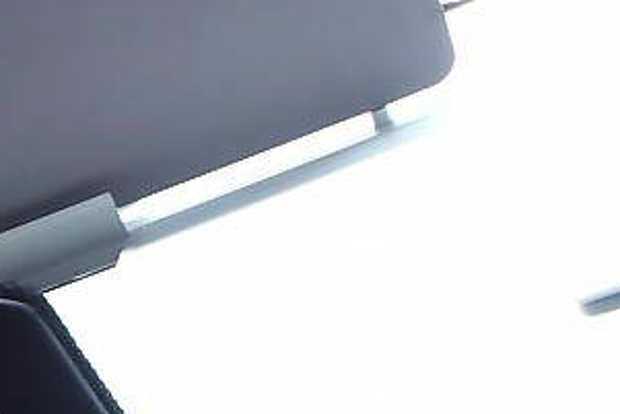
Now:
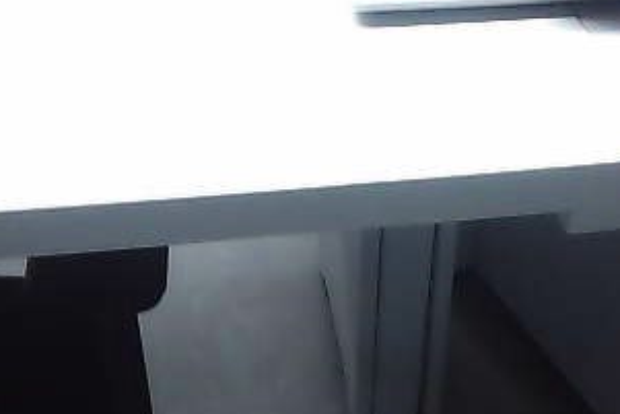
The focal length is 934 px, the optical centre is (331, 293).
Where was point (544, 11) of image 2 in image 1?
out of view
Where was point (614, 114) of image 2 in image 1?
out of view
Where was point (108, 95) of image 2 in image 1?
out of view
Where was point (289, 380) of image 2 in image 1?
out of view
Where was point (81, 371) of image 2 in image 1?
out of view
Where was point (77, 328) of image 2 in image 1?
out of view
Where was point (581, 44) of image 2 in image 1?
out of view
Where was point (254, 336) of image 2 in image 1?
out of view
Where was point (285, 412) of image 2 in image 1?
out of view
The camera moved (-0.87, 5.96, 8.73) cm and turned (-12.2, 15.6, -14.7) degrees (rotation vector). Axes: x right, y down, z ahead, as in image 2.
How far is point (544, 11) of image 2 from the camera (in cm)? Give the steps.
Same point in image 1: out of view, so can't triangulate
Depth by eye ~ 56.7 cm
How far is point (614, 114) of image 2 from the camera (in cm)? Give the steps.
Same point in image 1: out of view, so can't triangulate
Depth by eye ~ 47.0 cm
